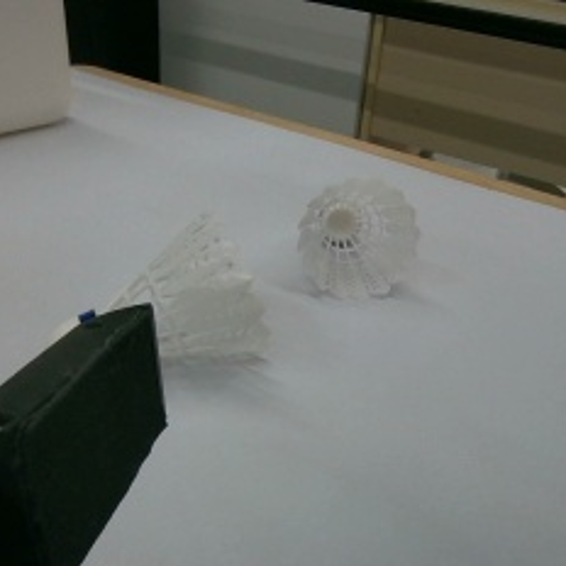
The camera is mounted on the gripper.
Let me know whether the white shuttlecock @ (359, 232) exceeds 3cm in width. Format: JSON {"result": true}
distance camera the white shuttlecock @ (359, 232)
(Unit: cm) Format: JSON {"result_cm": 27.6}
